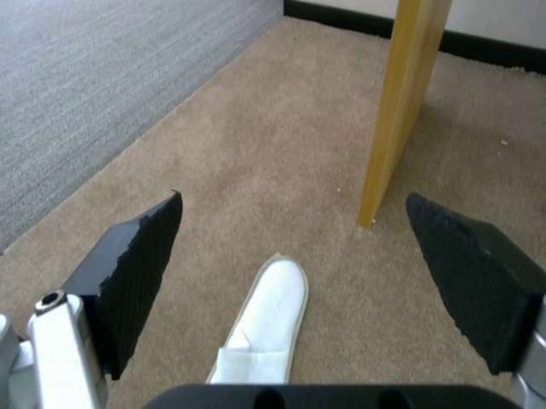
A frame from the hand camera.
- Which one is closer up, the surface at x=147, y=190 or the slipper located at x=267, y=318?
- the slipper located at x=267, y=318
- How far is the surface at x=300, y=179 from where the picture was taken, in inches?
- 22.6 inches
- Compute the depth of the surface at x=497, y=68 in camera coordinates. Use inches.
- 30.3 inches
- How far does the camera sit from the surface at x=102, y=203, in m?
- 0.575 meters
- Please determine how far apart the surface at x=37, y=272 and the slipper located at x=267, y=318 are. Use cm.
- 43.5 centimeters
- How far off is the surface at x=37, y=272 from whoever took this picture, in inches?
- 19.3 inches
